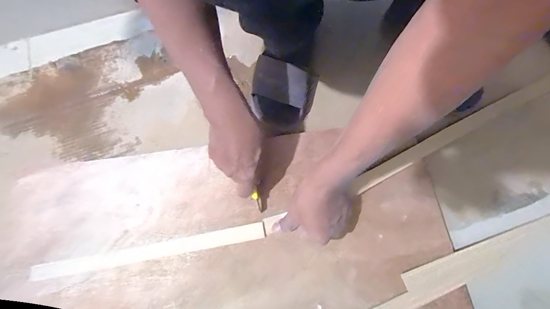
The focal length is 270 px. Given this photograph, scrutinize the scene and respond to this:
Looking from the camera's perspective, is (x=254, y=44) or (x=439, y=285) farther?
(x=254, y=44)

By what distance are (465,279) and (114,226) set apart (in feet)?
1.740

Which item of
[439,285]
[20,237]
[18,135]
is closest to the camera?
[439,285]

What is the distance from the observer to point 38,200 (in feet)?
1.423

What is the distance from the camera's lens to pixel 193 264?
1.313 feet

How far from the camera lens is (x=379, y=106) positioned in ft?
0.837

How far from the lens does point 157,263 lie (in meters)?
0.404

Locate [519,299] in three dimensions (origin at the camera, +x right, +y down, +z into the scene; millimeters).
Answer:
(374, 222, 408)

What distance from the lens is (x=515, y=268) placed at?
17.47 inches

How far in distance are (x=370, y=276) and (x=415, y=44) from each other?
12.43 inches

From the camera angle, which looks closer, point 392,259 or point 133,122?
point 392,259

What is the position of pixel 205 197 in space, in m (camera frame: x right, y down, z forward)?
(-0.113, 0.070, 0.433)

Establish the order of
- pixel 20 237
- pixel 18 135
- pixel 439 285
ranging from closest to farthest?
pixel 439 285 → pixel 20 237 → pixel 18 135

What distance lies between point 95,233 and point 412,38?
495 millimetres

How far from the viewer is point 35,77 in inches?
20.69

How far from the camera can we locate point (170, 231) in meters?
0.418

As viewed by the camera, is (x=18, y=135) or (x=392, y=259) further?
(x=18, y=135)

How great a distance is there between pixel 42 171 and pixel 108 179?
119 millimetres

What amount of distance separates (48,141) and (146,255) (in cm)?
29.4

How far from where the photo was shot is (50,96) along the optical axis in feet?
1.694

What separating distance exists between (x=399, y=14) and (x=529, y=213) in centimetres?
36.8

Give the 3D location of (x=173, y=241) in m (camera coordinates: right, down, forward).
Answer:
(-0.156, 0.135, 0.413)

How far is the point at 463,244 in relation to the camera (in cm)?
40.0
